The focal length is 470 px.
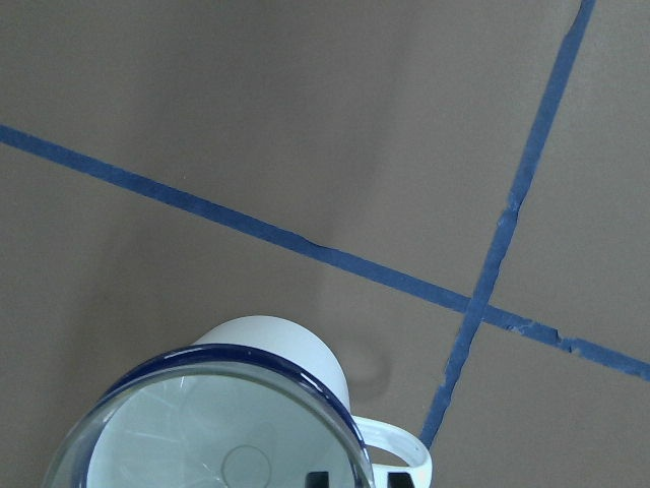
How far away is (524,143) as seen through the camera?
0.259m

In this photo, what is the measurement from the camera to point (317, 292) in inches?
10.36

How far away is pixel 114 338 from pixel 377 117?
0.629ft

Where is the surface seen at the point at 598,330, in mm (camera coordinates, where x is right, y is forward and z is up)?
(152, 262, -47)

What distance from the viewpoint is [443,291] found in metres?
0.262

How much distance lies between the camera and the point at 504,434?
0.264 m

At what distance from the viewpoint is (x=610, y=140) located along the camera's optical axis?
10.17 inches

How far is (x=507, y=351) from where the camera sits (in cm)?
26.3

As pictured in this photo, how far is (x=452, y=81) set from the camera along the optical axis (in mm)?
259

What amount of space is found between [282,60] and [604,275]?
213 millimetres

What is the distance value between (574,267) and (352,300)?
0.123 metres

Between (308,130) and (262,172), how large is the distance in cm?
3.4

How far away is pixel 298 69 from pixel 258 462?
0.199 m

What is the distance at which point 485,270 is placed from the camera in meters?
0.261

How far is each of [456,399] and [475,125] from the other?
0.498 feet

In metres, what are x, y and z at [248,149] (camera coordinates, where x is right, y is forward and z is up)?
(-0.043, 0.261, 0.054)

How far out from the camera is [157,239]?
264 millimetres

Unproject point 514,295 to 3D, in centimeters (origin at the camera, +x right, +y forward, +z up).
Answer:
(10.5, 26.2, -2.7)
